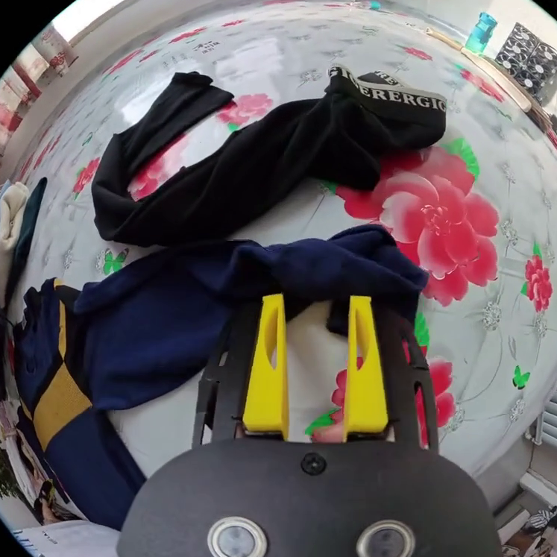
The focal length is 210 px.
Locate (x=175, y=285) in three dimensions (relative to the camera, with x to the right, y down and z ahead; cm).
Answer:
(-12.5, 0.7, 24.0)

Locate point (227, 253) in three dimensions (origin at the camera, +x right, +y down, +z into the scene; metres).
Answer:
(-0.057, -0.028, 0.232)

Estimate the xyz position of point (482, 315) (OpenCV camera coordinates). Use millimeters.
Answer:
(260, 41, 185)

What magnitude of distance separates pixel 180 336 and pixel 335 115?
29.9 cm

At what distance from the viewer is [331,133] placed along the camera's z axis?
0.197 meters

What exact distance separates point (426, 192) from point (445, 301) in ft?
0.483

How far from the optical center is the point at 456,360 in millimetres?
181

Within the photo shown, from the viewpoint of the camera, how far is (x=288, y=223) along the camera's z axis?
239mm

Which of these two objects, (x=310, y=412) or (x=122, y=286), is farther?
(x=122, y=286)

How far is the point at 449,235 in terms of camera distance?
21.0 centimetres

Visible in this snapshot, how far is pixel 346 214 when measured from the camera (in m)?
0.233

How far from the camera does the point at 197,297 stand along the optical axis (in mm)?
233

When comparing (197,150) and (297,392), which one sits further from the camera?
(197,150)

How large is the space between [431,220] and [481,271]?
0.099 metres

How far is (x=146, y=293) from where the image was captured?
0.797 ft

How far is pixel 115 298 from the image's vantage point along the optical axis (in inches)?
9.52

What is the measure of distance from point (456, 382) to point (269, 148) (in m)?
0.357

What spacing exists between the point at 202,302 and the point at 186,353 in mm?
60

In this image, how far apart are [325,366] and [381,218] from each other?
182 millimetres

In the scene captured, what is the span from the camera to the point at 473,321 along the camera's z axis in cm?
18.6

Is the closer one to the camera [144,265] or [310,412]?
[310,412]
